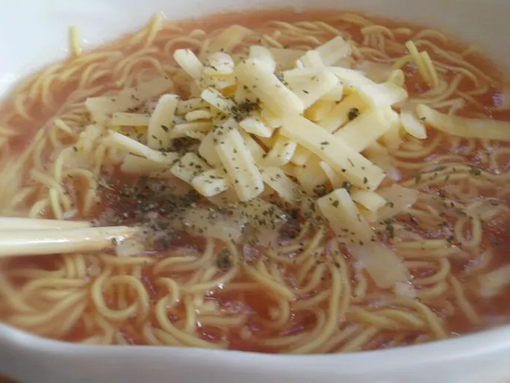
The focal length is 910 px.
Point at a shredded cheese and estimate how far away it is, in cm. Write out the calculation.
Location: (333, 152)
Edge pixels: (286, 121), (379, 182)
Apparent size = √((379 − 286)² + (182 − 121)²) = 111 px
Real size ≈ 2.8 cm
Distance = focal length × real size / apparent size = 910 × 2.8 / 111 = 23.0 cm
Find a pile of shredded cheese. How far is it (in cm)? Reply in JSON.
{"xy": [287, 135], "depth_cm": 23.1}
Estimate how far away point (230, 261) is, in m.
0.225
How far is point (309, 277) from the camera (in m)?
0.222
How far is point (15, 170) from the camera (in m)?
0.248
